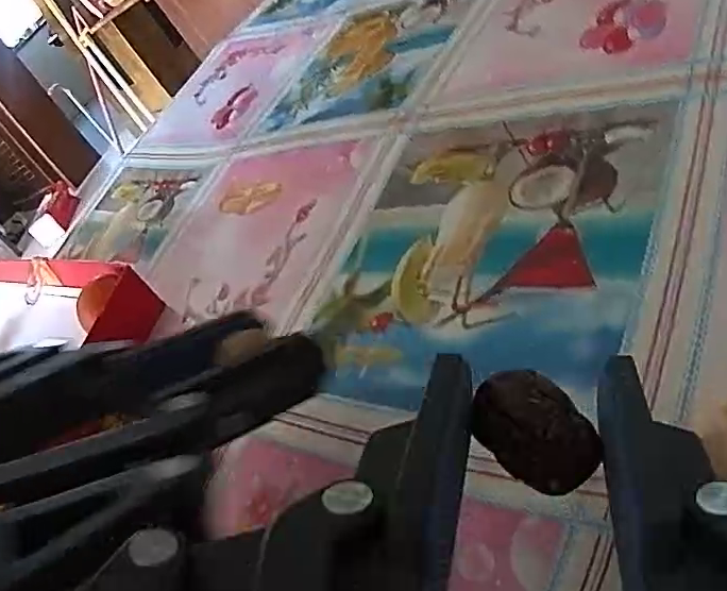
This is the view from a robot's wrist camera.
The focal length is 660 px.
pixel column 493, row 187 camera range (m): 0.23
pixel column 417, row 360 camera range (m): 0.21
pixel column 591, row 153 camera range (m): 0.21
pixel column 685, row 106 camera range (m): 0.20
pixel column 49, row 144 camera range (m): 3.48
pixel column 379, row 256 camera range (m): 0.25
